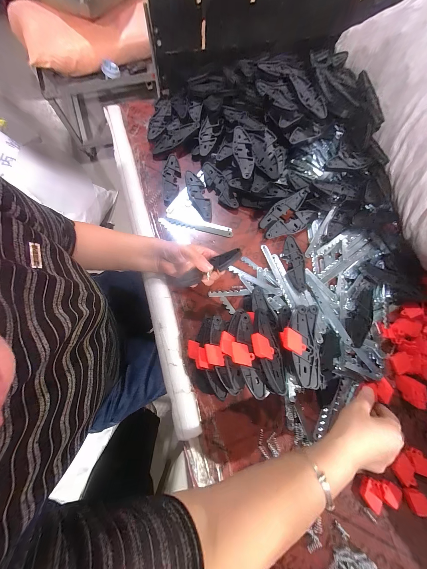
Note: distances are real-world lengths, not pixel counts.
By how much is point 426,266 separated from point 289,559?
1.786 feet

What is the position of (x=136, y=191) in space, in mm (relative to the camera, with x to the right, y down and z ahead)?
(-174, -209, 432)

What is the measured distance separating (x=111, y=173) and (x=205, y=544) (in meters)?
1.800

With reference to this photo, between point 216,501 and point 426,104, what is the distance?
28.18 inches

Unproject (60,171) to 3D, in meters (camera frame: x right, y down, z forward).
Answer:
(-0.842, -0.620, 1.054)

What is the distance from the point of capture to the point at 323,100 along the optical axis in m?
0.402

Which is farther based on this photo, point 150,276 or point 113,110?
point 113,110

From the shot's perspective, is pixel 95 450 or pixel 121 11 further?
pixel 121 11

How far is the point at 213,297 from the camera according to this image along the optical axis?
387 mm

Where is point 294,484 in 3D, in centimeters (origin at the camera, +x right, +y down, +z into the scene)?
(9.6, 23.8, 22.7)

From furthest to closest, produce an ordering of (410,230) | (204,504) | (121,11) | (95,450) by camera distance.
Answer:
(121,11)
(95,450)
(410,230)
(204,504)

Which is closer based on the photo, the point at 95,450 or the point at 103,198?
the point at 95,450

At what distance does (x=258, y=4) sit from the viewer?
43.1cm

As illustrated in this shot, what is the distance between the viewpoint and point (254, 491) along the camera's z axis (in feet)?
0.745

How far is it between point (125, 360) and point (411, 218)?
0.677 metres

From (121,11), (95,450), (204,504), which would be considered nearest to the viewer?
(204,504)

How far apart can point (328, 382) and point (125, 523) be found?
1.094 ft

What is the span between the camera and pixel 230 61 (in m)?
0.473

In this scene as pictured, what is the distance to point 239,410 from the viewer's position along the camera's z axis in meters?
0.339

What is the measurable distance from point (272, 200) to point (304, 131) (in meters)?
0.158

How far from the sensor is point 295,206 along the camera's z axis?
427 mm

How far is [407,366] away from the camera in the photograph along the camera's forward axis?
357 mm

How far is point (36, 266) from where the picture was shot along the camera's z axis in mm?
206
